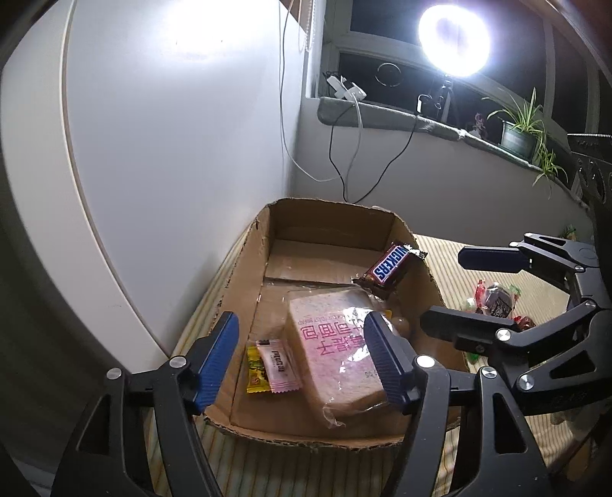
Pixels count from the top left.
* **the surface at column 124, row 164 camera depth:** 10.8 cm
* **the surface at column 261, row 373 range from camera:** 16.3 cm
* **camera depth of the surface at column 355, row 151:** 60.8 cm
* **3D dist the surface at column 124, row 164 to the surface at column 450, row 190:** 77.9 cm
